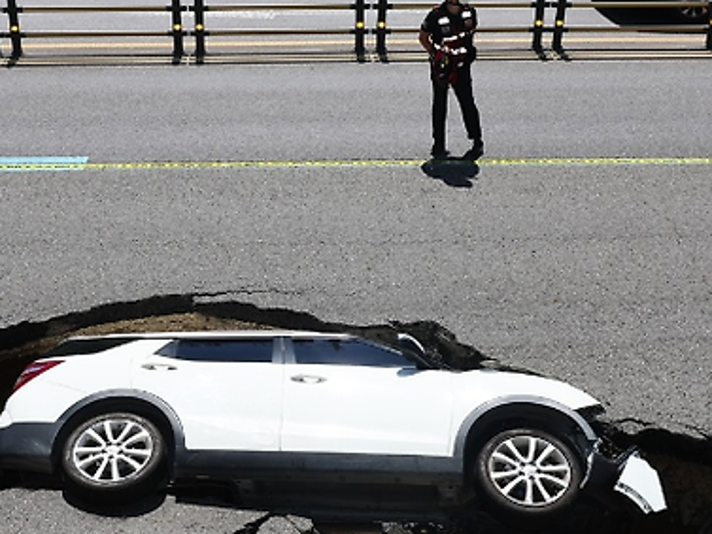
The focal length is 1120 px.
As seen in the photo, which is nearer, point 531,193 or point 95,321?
point 95,321

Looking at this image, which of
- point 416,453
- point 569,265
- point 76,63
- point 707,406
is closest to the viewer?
point 416,453

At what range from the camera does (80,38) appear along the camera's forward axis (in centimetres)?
1744

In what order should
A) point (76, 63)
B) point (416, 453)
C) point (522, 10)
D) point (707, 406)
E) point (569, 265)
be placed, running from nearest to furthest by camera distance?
1. point (416, 453)
2. point (707, 406)
3. point (569, 265)
4. point (76, 63)
5. point (522, 10)

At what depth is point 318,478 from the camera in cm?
644

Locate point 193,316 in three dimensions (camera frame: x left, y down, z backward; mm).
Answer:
(1271, 384, -8690)

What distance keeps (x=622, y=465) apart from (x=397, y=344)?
178 cm

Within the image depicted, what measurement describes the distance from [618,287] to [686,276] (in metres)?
0.66

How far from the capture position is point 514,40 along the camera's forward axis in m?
17.7

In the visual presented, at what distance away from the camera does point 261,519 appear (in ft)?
20.7

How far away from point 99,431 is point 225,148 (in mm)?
6557

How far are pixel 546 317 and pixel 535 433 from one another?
7.77 ft

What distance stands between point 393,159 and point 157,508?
6.66 m

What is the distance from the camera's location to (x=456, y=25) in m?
11.8

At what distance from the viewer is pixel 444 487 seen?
21.2 ft

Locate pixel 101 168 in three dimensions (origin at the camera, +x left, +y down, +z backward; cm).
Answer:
(274, -105, -1191)

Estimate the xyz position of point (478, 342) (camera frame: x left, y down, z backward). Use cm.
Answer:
(-92, 57, -845)

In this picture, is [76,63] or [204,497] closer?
[204,497]

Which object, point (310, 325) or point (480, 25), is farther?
point (480, 25)

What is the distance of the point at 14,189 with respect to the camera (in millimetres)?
11241

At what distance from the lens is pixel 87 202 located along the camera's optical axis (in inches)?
433

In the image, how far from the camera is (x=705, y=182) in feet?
38.6

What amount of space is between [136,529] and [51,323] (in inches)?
111
